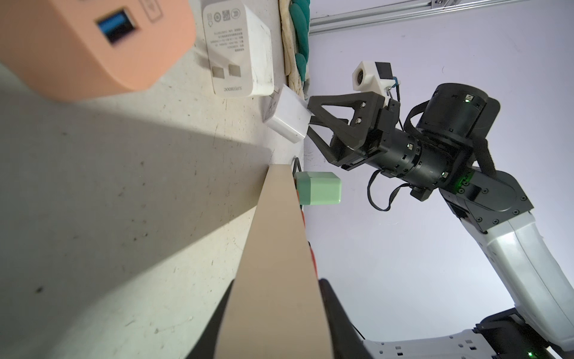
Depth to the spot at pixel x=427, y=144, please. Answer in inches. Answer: 10.4 in
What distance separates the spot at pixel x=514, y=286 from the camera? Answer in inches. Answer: 10.4 in
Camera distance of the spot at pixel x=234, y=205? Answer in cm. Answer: 16.6 cm
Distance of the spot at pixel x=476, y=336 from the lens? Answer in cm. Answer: 32.8 cm
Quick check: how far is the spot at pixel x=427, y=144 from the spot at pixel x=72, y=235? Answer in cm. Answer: 33.2 cm
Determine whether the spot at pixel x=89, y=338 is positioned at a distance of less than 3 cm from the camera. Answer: no
